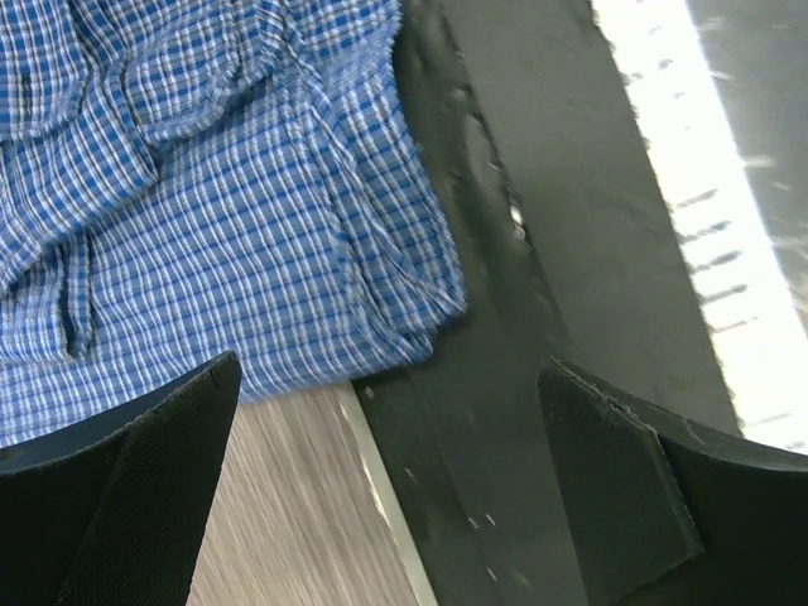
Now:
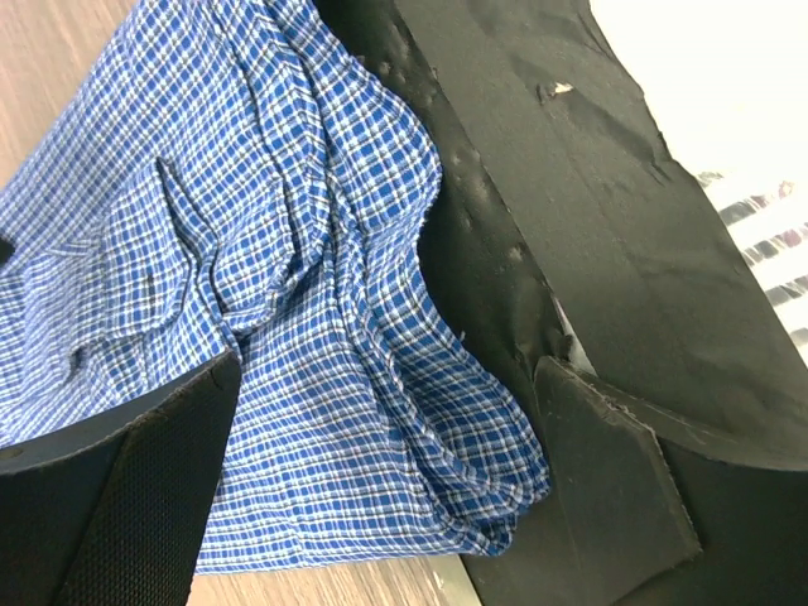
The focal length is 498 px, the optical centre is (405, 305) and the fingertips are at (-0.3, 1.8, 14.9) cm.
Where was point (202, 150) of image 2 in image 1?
out of view
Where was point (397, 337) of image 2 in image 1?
[356, 142]
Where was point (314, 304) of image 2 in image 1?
[261, 113]
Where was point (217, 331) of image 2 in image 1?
[129, 141]
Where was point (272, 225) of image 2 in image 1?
[211, 33]
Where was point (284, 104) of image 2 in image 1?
out of view
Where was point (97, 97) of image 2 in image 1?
out of view
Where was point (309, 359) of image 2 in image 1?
[249, 168]
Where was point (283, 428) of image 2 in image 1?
[195, 256]
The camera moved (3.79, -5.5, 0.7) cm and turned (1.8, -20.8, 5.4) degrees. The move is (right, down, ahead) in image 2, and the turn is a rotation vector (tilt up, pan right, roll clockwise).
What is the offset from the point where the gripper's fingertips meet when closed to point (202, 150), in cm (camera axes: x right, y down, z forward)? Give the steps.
Match in image 1: out of view, so can't triangulate
Estimated depth ≈ 19.2 cm
Right of the camera = (x − centre x) × depth / focal length = (202 − 405) × 19.2 / 498 = -7.8 cm
Down from the camera = (y − centre y) × depth / focal length = (150 − 305) × 19.2 / 498 = -6.0 cm
From the fingertips = (right, down, depth) − fingertips = (-7.8, -6.0, 19.2) − (-0.3, 1.8, 14.9) = (-7.5, -7.8, 4.3) cm
If I closed now, would that point be between the fingertips? no
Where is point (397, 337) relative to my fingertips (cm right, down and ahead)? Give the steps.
Match in image 1: (356, 142)
Lens distortion: small
With the camera's turn undone = (356, 142) rotated by (-1.8, 20.8, -5.4) degrees = (524, 152)
Parallax in y = 152 − 337 = -185 px
Pixels from centre = 152 − 305 = -153 px
Depth = (focal length × move down − pixels from centre × move ahead) / parallax = (498 × (-5.5) − (-153) × 0.7) / (-185) = (-2739 − (-107.1)) / (-185) = -2631.9 / (-185) = 14.2 cm
Right of the camera = (x − centre x) × depth / focal length = (397 − 405) × 14.2 / 498 = -0.2 cm
Down from the camera = (y − centre y) × depth / focal length = (337 − 305) × 14.2 / 498 = 0.9 cm
From the fingertips = (right, down, depth) − fingertips = (-0.2, 0.9, 14.2) − (-0.3, 1.8, 14.9) = (0.1, -0.9, -0.7) cm
If I closed now, would that point be between the fingertips? maybe
